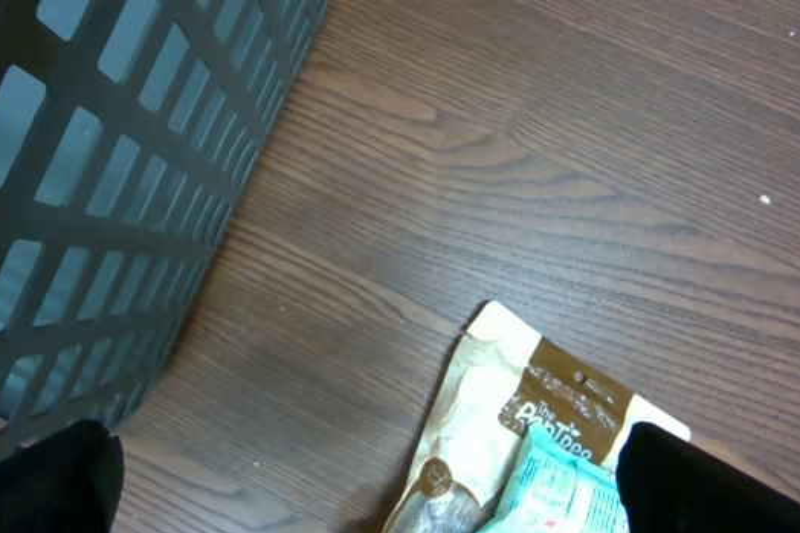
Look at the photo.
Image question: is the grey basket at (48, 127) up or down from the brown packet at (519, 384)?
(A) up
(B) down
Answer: (A)
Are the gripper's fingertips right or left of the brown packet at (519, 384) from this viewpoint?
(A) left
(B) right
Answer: (A)
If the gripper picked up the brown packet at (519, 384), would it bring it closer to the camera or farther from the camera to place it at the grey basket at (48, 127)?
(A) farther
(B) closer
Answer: (B)
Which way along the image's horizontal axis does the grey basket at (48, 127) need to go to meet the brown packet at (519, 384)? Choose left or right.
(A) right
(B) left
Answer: (A)
